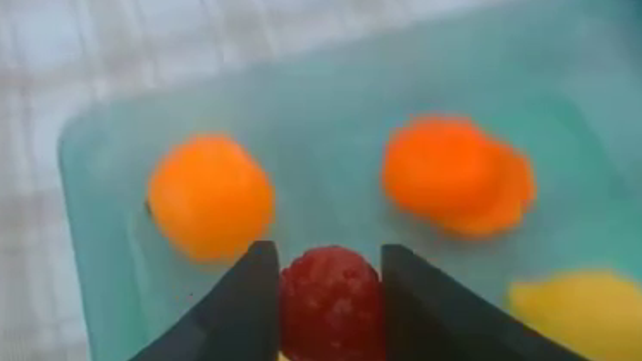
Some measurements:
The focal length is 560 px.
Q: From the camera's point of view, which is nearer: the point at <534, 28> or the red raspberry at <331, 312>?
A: red raspberry at <331, 312>
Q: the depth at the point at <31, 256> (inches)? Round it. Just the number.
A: 10
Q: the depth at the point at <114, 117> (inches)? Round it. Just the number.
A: 11
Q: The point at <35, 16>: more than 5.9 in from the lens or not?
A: Yep.
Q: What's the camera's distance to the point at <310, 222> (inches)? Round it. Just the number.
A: 10
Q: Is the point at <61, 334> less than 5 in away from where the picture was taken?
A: Nope.
